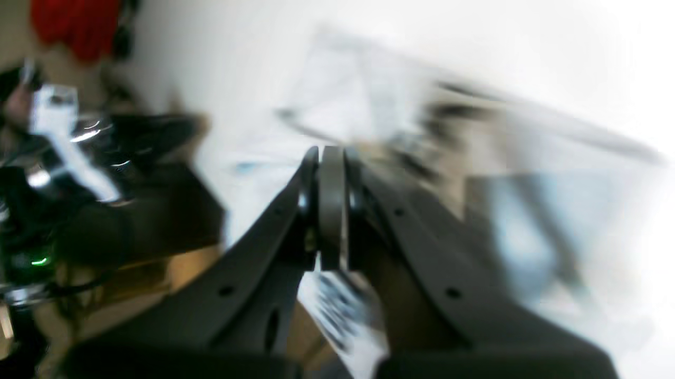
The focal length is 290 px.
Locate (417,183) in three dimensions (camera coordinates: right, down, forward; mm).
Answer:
(50, -4, 182)

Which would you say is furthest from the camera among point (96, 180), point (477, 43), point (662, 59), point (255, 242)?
point (96, 180)

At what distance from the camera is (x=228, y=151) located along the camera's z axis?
1.204 feet

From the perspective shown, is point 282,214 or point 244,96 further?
point 244,96

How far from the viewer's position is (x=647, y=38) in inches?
4.26

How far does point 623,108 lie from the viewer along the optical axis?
115 mm

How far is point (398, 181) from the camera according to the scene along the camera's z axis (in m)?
0.192

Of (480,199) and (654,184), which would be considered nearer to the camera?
(654,184)

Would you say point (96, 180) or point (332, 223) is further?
point (96, 180)

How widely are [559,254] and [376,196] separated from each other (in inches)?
4.19

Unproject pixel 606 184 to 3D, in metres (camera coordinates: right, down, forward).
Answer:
(0.113, -0.002, 0.121)

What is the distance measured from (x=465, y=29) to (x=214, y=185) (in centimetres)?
36.2

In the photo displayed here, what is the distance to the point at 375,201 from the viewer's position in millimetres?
88

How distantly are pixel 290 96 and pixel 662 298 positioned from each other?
0.868 ft

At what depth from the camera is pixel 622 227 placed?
0.119 meters

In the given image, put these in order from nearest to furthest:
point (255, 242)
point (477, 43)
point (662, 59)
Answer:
point (255, 242)
point (662, 59)
point (477, 43)

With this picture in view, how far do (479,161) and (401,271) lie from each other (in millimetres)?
111

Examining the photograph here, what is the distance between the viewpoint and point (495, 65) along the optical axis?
5.73 inches

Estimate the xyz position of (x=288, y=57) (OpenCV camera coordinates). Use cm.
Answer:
(-4.6, -12.1, 26.2)

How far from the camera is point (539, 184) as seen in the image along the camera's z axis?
13.7cm

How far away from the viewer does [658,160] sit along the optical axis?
0.362 feet

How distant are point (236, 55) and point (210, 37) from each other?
75 millimetres

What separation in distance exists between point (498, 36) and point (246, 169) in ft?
0.912
